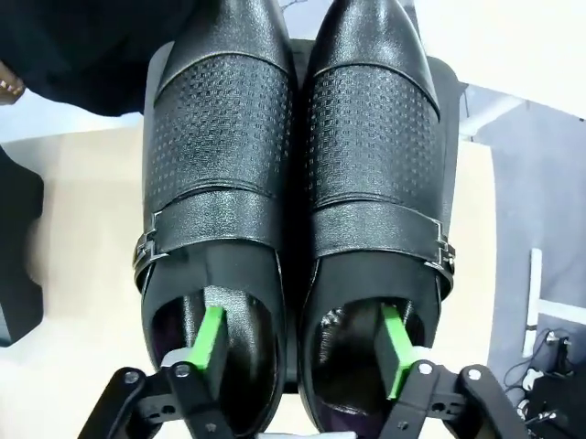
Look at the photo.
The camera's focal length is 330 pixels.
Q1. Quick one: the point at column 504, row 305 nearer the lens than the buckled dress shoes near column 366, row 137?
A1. No

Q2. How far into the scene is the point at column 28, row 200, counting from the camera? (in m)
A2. Approx. 0.273 meters

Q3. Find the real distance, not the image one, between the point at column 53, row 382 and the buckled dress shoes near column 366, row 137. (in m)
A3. Approx. 0.413 meters

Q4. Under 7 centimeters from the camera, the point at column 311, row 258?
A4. No

